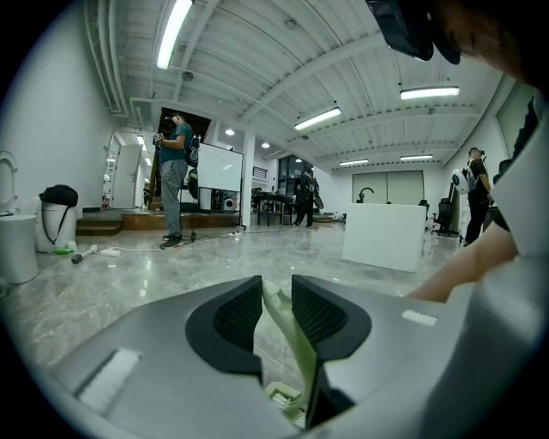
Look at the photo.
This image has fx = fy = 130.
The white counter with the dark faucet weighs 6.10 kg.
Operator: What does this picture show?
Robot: A fisheye view past a gripper's dark ribbed jaws into a large white room with a shiny floor, where several people are standing around.
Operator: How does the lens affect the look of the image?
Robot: It gives a wide fisheye view with curved distortion and dark, rounded corners.
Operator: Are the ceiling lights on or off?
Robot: Switched on
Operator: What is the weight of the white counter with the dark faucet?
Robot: The white counter weighs 6.10 kg.
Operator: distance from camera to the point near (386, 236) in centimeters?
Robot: 91 cm
